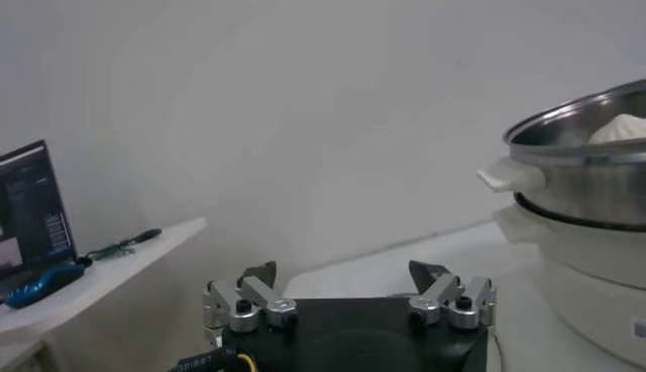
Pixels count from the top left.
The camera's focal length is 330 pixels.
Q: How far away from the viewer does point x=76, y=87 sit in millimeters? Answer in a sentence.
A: That's 781 millimeters.
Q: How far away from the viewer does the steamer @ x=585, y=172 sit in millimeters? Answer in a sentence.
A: That's 269 millimeters.
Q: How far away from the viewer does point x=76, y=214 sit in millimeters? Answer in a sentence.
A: That's 870 millimeters.
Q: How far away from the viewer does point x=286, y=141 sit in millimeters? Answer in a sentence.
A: That's 730 millimeters.
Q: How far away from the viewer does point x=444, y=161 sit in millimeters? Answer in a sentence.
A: That's 687 millimeters.
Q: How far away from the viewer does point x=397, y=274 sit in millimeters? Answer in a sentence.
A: That's 620 millimeters.
